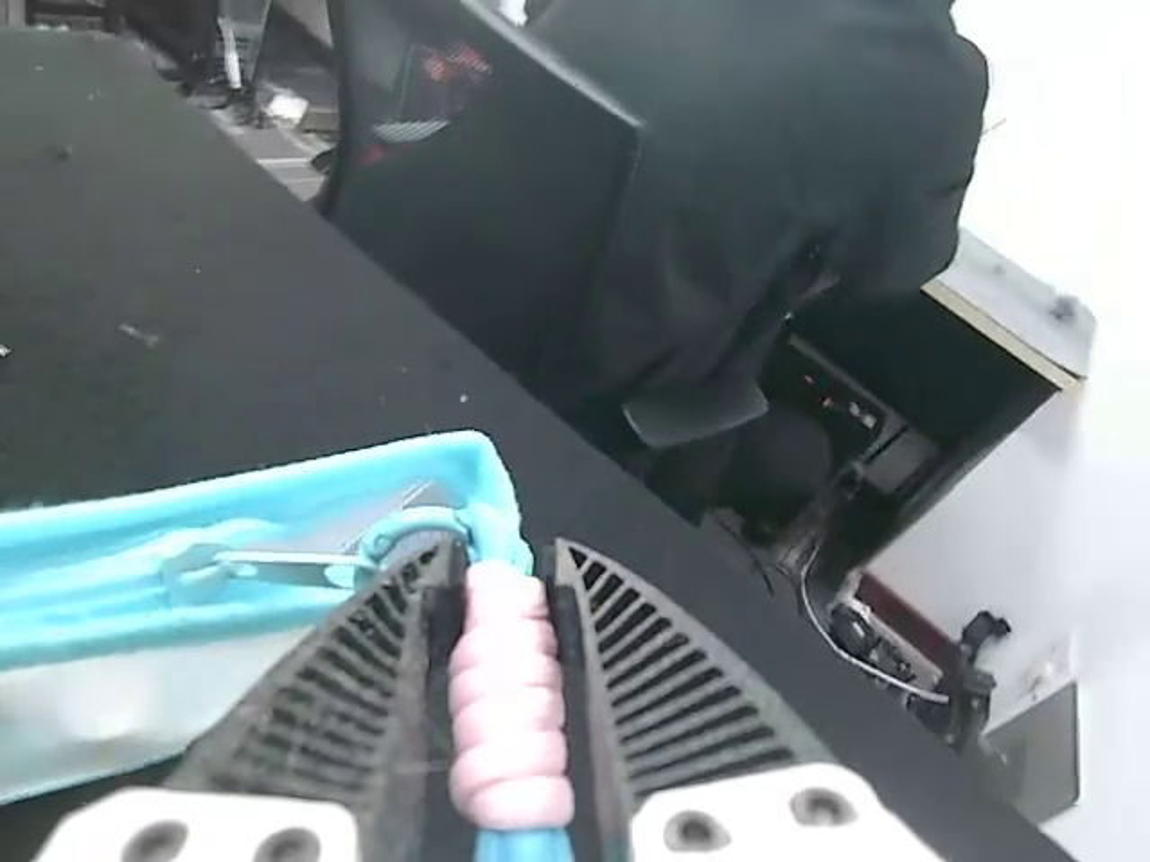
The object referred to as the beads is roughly 0.038 m long.
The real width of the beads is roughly 0.015 m.
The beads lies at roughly 0.113 m from the camera.
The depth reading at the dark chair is 0.671 m.
